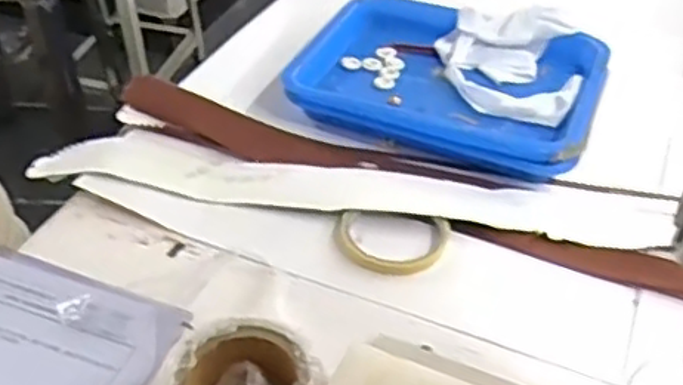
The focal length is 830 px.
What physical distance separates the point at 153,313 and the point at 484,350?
9.59 inches

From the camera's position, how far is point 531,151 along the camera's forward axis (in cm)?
72.4

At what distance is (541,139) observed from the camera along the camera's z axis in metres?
0.73

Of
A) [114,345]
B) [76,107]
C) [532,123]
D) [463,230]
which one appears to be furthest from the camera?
[76,107]

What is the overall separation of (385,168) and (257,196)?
11.8 centimetres

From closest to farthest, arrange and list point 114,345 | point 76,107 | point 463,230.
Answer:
1. point 114,345
2. point 463,230
3. point 76,107

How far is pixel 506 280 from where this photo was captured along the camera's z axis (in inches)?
25.38

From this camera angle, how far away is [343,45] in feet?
2.75

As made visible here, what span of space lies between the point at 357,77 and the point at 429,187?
0.16 m

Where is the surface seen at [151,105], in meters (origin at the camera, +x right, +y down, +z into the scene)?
(-0.173, -0.079, 0.751)

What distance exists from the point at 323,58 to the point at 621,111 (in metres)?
0.32

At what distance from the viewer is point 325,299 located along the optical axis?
61.9 centimetres

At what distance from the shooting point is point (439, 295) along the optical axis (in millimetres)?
635

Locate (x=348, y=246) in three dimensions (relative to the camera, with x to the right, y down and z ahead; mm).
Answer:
(5, 43, 658)

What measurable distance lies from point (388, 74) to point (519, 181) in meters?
0.18

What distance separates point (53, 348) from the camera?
0.57 metres

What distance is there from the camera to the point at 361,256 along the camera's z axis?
0.65 meters

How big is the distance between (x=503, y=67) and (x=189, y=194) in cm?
33.8

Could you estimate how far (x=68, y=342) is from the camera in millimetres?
581

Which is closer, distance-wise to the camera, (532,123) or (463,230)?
(463,230)

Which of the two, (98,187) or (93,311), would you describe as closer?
(93,311)

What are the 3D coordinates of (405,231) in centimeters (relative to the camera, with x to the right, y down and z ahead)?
(5.2, 3.2, 67.3)

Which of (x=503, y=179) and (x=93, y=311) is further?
(x=503, y=179)
